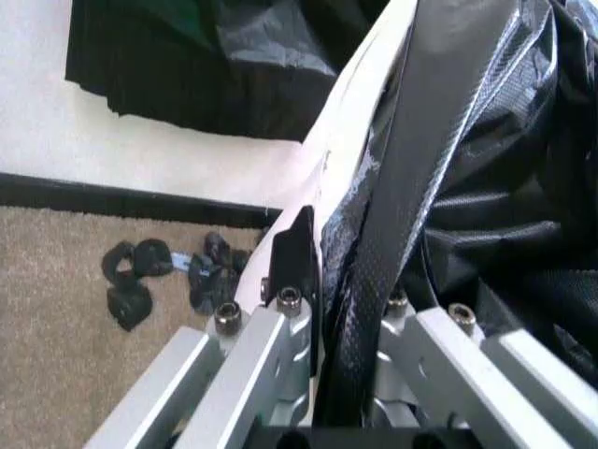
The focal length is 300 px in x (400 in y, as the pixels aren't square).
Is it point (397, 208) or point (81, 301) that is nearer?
point (397, 208)

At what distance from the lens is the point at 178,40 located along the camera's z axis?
326 millimetres

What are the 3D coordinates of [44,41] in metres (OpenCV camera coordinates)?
(-0.293, -0.160, 0.342)

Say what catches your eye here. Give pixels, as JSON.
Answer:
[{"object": "bag", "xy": [467, 187]}]

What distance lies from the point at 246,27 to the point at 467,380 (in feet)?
1.18

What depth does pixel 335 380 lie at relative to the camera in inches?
3.77

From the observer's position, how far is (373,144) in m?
0.10

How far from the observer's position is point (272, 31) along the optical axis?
369 millimetres

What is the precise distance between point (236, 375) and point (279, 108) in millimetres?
415

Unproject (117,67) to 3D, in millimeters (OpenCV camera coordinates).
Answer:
(-201, -132, 330)

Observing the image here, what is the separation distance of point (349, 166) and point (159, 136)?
446mm

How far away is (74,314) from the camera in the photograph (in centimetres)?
44.0

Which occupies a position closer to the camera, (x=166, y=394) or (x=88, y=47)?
(x=166, y=394)

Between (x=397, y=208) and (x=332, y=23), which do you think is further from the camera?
(x=332, y=23)

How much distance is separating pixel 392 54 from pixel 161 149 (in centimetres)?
45.9

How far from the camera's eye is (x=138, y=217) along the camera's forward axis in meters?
0.56

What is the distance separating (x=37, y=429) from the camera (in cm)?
36.8

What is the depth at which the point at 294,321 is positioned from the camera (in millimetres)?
86
